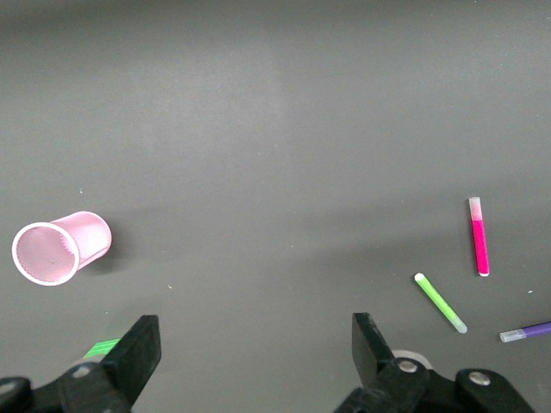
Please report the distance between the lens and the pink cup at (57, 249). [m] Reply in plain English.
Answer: Seen from the camera, the pink cup at (57, 249) lies at a depth of 0.476 meters.
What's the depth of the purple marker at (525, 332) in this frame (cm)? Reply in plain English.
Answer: Seen from the camera, the purple marker at (525, 332) lies at a depth of 55.0 centimeters.
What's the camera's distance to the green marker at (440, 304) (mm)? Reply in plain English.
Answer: The depth of the green marker at (440, 304) is 535 millimeters.
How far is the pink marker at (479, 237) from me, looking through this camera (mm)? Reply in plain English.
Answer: From the viewpoint of this photo, the pink marker at (479, 237) is 520 millimeters away.
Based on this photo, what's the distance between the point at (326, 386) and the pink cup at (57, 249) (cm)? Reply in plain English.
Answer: The point at (326, 386) and the pink cup at (57, 249) are 48.6 centimeters apart.
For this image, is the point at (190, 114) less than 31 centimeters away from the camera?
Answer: No
